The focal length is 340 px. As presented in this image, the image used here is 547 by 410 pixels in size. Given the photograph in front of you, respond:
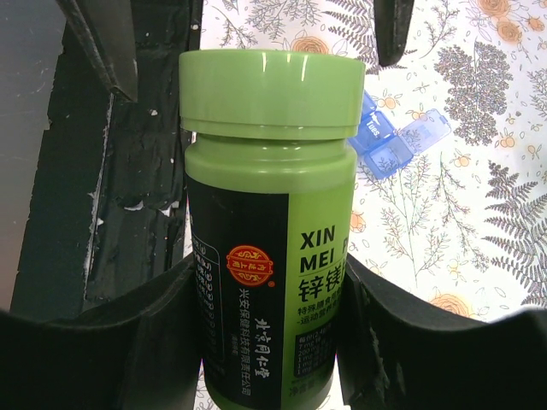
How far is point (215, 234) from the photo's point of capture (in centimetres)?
8.7

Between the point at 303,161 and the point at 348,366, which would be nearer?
the point at 303,161

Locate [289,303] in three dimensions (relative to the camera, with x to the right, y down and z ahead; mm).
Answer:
(4, 25, 89)

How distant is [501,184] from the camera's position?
1.090 ft

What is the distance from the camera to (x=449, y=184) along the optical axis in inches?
12.86

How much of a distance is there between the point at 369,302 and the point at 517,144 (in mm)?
358

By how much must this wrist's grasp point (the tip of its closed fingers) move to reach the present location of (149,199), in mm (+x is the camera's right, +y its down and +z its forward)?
(-108, -27, 148)

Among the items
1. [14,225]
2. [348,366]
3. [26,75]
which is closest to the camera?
[348,366]

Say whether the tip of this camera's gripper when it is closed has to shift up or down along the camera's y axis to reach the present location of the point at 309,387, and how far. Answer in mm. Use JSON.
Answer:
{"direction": "down", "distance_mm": 38}

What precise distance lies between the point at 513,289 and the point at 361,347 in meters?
0.293

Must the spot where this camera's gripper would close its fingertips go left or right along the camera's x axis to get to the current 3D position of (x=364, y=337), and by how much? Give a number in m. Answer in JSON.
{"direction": "right", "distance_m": 0.026}

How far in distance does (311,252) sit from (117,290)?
0.241 m

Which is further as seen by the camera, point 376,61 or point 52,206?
point 376,61

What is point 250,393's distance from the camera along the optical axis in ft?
0.333

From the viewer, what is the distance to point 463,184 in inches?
12.92

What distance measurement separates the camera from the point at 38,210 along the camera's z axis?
28.3 centimetres

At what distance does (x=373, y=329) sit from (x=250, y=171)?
4.9 centimetres

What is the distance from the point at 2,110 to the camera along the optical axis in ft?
0.991

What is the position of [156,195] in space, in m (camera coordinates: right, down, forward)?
(-0.104, -0.012, 0.299)

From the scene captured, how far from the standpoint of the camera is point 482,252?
31.3cm

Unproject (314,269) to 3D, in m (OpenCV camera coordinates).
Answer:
(0.011, 0.016, 0.088)

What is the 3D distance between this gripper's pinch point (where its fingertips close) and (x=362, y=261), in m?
0.173

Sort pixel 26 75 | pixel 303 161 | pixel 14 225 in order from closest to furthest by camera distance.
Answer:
pixel 303 161 < pixel 14 225 < pixel 26 75

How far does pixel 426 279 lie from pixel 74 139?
1.121 ft

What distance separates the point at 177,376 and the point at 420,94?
1.163 ft

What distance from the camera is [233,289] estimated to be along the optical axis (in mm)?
90

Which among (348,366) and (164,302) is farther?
(348,366)
